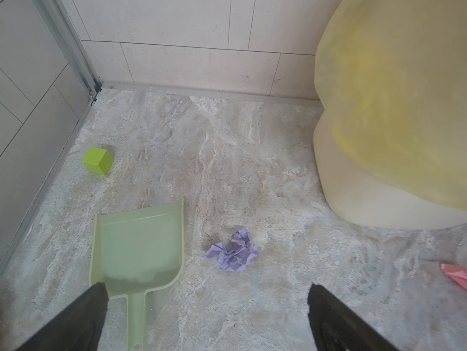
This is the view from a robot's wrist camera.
The lavender wad closer than 8 centimetres to the fingertips? No
Checking alignment with the pale green dustpan: does the arm go left or right? Tell me briefly. Left!
what's the forward distance to the pale green dustpan from the fingertips along the tool axis
A rough figure will do. Tell me briefly. Looks like 16 centimetres.
